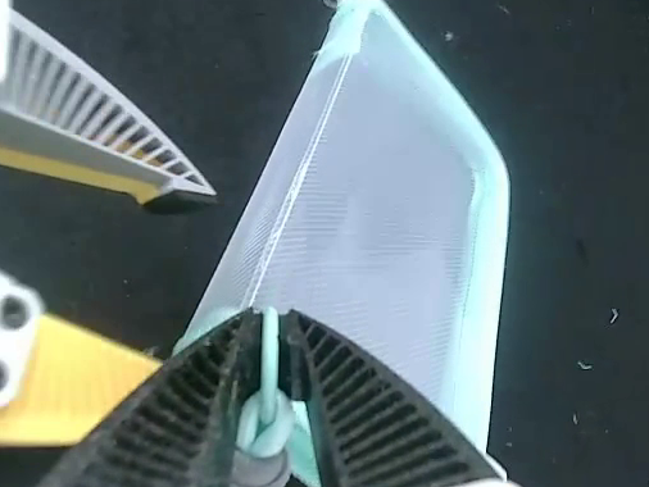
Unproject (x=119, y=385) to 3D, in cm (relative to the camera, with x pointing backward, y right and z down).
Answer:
(-12.0, -4.2, 2.9)

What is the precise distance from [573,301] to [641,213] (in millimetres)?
71

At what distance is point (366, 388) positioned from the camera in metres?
0.103

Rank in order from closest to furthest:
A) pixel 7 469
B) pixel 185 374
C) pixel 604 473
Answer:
pixel 185 374
pixel 7 469
pixel 604 473

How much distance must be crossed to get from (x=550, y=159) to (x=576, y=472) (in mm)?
166

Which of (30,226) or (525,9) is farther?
(525,9)

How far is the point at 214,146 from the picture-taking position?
0.867ft

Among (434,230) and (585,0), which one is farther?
(585,0)

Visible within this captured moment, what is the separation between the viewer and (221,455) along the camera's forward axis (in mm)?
96

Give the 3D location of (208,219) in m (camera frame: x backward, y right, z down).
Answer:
(-0.259, -0.052, -0.011)

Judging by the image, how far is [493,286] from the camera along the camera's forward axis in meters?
0.262

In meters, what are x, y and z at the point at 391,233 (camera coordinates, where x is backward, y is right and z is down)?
(-0.236, 0.028, -0.004)

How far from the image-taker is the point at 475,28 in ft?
1.029

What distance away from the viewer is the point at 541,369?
298 mm

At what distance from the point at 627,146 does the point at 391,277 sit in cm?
19.3

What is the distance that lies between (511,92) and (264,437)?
0.254 m

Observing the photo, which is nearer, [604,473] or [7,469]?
[7,469]

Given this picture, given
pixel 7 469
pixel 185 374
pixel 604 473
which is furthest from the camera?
pixel 604 473

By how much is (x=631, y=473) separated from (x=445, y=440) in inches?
10.90

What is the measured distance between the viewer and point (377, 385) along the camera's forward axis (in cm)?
10.4

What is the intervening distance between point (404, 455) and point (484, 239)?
0.196 meters

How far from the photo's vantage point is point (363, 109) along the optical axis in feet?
0.802

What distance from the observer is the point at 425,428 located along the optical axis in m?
0.093
